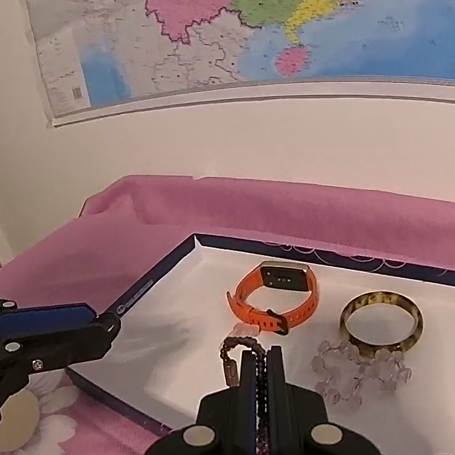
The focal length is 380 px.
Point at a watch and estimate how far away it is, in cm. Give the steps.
Pixel: (284, 276)
Edges: (243, 322), (312, 270)
Span in the image = √((312 − 243)² + (322 − 270)²) = 86 px
True span ≈ 7.0 cm
Depth = focal length × true span / span in the image = 380 × 7.0 / 86 = 30.9 cm
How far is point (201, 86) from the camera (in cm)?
40.7
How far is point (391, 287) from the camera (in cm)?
29.1
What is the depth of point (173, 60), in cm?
40.3
